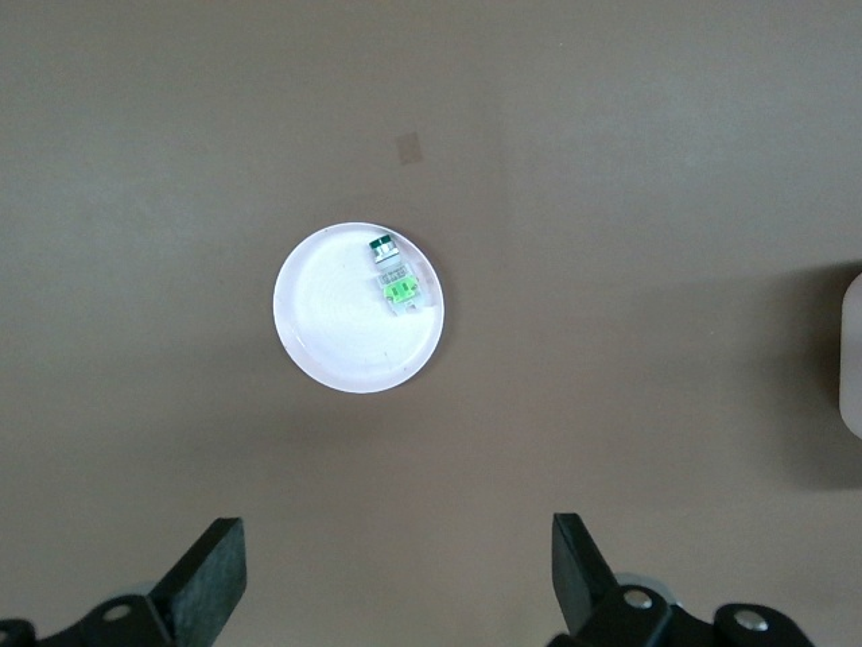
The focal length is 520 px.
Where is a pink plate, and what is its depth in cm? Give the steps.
Pixel: (317, 337)
Edge pixels: (297, 246), (421, 370)
Apparent size = √((421 - 297)² + (370 - 246)²) = 175 px
Real size ≈ 18.8 cm
Distance from the camera = focal length · real size / apparent size = 520 · 18.8 / 175 = 55.9 cm
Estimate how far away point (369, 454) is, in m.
0.607
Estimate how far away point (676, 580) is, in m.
0.617
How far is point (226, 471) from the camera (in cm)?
62.0
